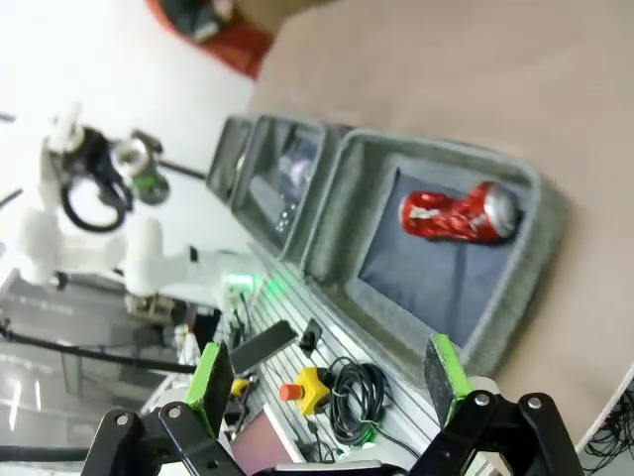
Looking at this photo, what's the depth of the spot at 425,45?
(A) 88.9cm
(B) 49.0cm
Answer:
(B)
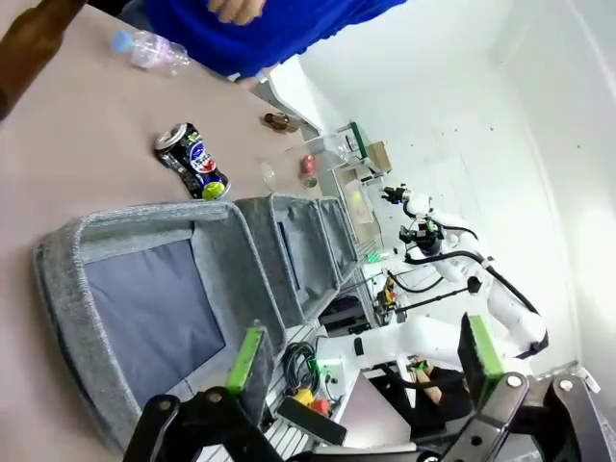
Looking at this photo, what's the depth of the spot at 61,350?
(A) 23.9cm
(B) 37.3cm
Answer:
(A)
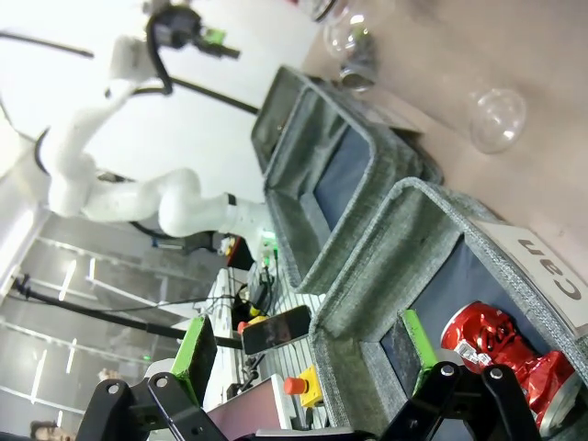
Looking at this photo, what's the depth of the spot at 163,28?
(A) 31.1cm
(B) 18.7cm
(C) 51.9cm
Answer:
(C)
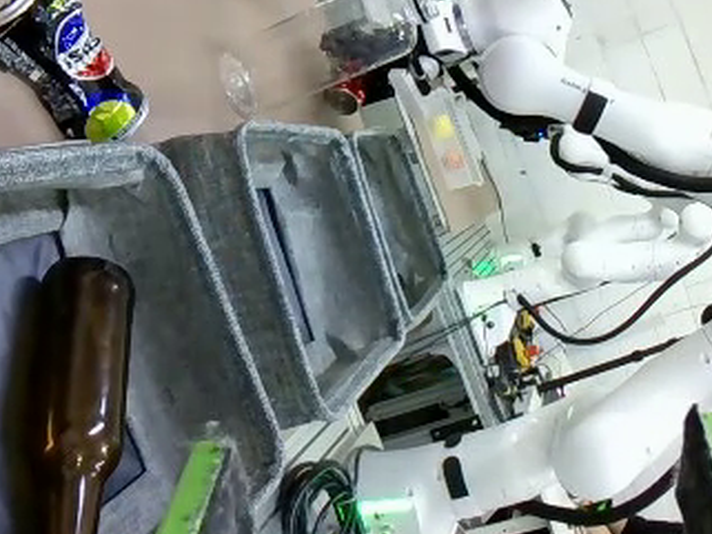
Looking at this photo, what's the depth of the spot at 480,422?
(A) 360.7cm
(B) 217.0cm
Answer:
(B)
